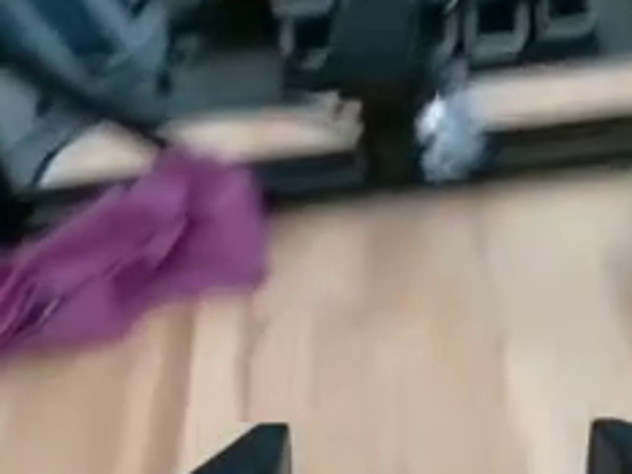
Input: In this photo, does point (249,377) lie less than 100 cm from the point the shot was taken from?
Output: Yes.
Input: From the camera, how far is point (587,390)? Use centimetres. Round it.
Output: 60 cm from the camera.
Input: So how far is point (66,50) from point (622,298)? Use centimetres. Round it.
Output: Somewhere around 218 cm.
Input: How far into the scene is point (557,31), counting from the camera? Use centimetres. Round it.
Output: Roughly 250 cm from the viewpoint.
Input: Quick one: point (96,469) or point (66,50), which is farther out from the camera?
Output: I think point (66,50).
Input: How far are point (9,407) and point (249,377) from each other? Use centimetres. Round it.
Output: Best guess: 19 cm.
